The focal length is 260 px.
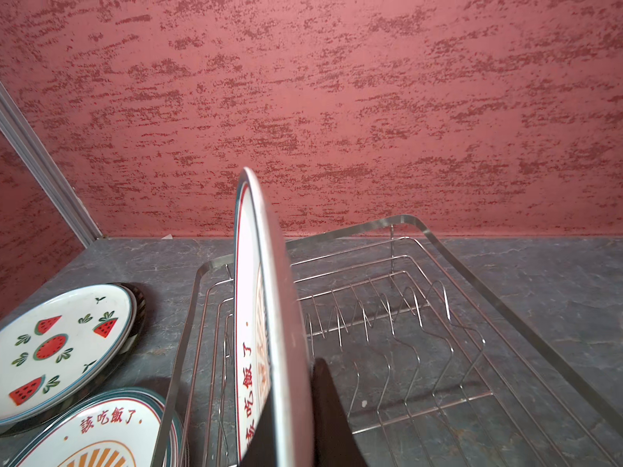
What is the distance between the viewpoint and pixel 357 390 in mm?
313

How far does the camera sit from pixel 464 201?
0.481m

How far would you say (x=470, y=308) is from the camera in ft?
1.251

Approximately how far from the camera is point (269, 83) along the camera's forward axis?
0.405 metres

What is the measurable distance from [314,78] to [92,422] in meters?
0.501

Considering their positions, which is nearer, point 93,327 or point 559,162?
point 93,327

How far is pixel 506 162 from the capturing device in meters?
0.433

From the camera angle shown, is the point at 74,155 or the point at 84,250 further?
the point at 84,250

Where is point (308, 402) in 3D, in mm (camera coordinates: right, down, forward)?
(-1, 42, 70)

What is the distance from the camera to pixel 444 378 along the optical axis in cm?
31.4

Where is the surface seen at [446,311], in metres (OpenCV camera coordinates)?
(0.186, 0.100, 0.378)

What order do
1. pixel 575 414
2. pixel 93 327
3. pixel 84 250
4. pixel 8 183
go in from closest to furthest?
pixel 575 414, pixel 93 327, pixel 8 183, pixel 84 250

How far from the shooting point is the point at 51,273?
589mm

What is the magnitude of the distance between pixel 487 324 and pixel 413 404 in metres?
0.148

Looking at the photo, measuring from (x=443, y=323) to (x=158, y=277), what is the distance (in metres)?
0.499

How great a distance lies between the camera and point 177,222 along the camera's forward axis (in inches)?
24.13

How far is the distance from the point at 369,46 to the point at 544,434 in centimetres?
45.4

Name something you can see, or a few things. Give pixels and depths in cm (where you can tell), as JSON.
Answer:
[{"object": "orange sunburst plate", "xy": [252, 308], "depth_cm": 18.5}, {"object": "wire dish rack", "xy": [467, 273]}, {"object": "dark-rimmed plate", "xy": [139, 308], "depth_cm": 41.1}, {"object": "watermelon plate", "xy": [45, 347], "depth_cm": 36.6}]
